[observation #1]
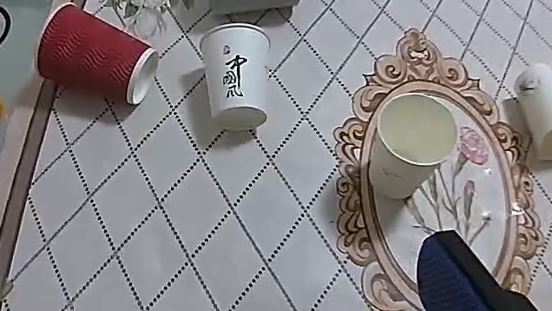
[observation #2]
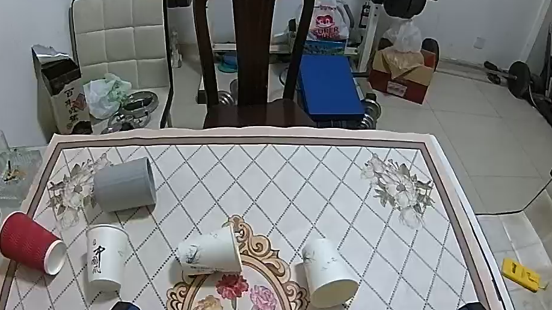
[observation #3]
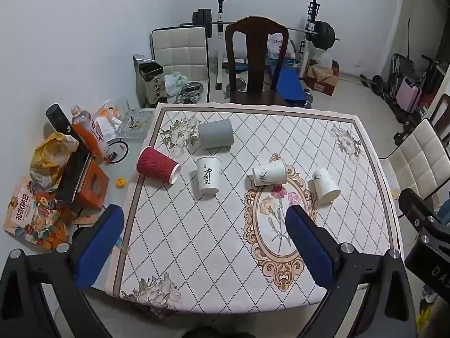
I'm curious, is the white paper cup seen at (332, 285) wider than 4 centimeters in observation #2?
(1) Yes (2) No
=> (1)
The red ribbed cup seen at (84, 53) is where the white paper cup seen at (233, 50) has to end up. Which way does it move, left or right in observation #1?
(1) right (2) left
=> (2)
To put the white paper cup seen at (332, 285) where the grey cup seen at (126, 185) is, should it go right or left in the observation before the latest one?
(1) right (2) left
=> (2)
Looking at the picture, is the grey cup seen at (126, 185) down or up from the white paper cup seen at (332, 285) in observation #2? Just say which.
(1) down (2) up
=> (2)
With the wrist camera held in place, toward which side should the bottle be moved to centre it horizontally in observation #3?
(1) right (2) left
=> (1)
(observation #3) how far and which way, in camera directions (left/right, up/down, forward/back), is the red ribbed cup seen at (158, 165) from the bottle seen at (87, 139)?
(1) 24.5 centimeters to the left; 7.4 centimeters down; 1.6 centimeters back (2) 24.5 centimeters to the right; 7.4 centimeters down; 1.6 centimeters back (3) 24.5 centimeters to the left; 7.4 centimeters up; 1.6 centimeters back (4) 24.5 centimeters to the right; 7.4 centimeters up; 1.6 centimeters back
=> (2)
